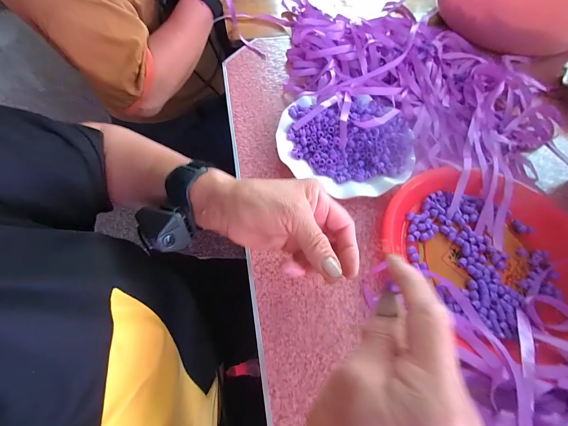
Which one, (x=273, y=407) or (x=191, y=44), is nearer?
(x=273, y=407)

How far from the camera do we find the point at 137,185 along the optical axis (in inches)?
10.89

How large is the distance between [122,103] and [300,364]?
1.482 ft

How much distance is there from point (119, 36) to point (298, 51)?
0.272m

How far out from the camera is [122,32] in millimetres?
347

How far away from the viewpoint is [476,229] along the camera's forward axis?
0.304 meters

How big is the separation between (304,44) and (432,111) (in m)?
0.236

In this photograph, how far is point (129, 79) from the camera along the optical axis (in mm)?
374

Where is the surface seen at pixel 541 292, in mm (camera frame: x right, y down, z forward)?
(275, 86, 274)

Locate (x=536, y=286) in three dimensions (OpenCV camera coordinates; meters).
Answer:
(0.273, 0.080, 0.277)

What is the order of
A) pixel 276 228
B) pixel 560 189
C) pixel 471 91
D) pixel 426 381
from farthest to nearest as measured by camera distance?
pixel 471 91, pixel 560 189, pixel 276 228, pixel 426 381

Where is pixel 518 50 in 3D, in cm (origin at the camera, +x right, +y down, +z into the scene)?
(43.9, -30.4, 48.0)

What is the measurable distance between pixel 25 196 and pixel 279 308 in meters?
0.238

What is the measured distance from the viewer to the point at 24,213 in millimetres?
199

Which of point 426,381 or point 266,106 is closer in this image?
point 426,381

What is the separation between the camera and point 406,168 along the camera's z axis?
32.7cm

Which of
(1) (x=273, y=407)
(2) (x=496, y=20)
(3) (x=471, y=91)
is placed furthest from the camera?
(2) (x=496, y=20)

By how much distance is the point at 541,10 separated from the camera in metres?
0.404

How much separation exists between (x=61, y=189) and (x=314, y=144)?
0.276 m

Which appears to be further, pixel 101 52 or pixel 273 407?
pixel 101 52

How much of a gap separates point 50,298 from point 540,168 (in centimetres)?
57.1

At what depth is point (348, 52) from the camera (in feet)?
1.324

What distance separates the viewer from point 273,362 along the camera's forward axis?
0.246 metres
